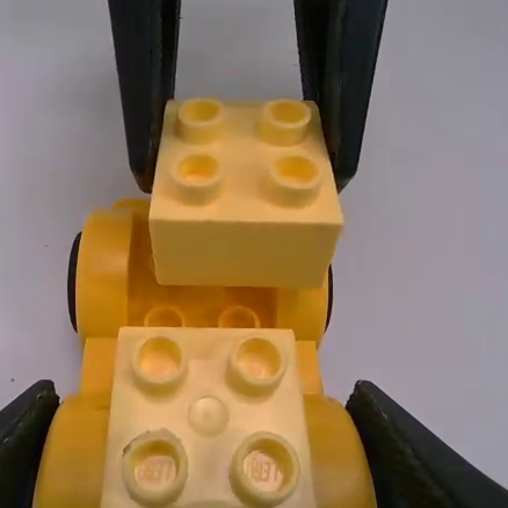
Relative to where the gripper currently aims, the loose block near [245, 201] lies 0.008 m right and 0.045 m up.
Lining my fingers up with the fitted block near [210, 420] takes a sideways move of 0.002 m right.
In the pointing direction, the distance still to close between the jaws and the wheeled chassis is 0.019 m.
